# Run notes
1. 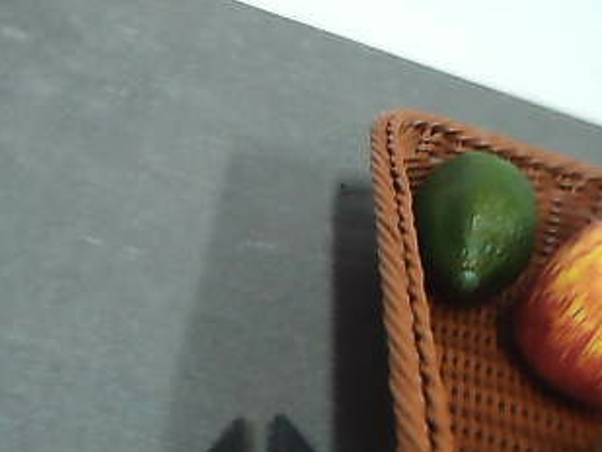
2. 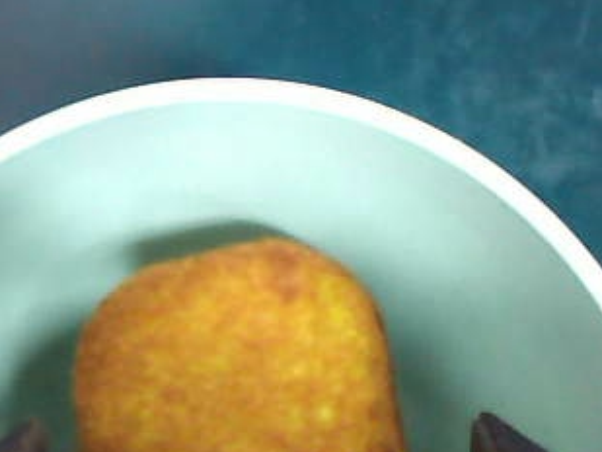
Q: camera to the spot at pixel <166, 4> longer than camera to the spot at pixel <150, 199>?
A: yes
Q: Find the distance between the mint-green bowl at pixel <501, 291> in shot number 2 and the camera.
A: 135 millimetres
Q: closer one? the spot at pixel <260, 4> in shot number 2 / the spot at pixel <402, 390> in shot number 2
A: the spot at pixel <402, 390> in shot number 2
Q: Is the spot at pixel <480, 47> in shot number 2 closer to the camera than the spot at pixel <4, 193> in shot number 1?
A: yes
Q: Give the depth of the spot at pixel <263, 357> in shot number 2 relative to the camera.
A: 131 millimetres
